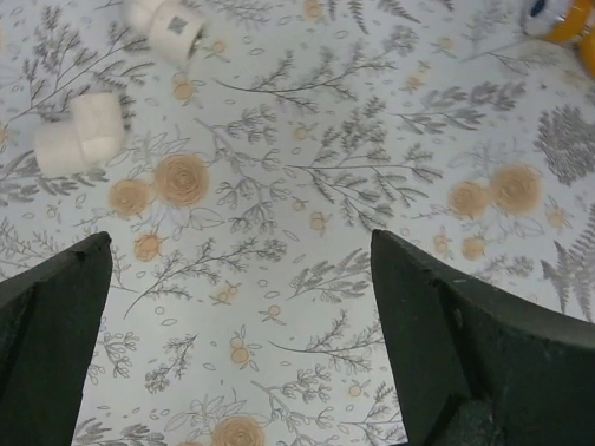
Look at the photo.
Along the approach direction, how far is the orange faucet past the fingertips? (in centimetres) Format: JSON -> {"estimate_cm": 22.2}
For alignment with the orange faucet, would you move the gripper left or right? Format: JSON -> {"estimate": "right"}
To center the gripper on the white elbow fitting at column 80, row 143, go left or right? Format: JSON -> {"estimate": "left"}
